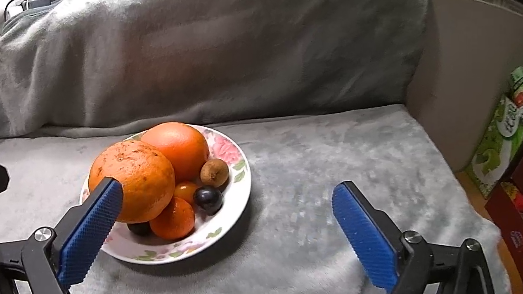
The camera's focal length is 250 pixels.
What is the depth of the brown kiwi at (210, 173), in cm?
24.1
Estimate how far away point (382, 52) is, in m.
0.293
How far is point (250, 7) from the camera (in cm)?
27.7
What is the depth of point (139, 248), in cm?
18.7
